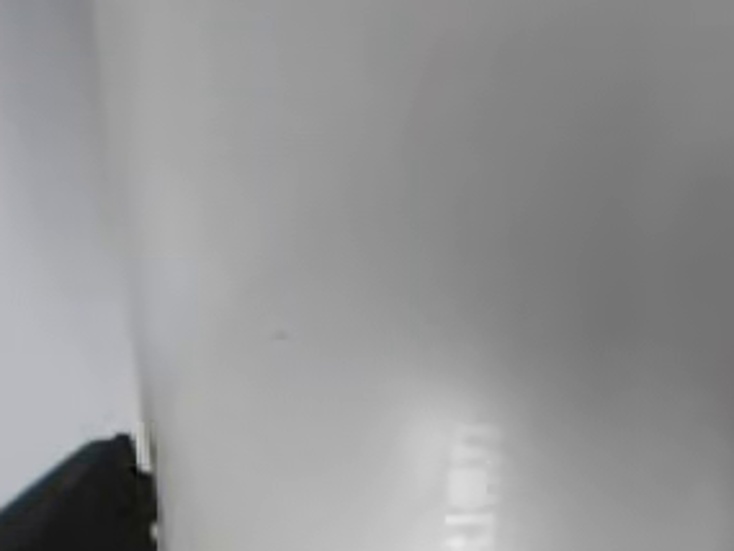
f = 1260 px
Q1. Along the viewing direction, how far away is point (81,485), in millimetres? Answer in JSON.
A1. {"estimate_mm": 109}

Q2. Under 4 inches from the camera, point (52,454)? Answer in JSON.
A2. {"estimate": false}

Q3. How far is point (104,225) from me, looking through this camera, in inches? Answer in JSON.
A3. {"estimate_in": 6.7}

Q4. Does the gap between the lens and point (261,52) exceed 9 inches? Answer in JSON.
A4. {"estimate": false}

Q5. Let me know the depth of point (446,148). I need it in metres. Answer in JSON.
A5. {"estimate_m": 0.113}

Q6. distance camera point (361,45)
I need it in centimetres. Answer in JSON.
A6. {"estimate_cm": 11.0}

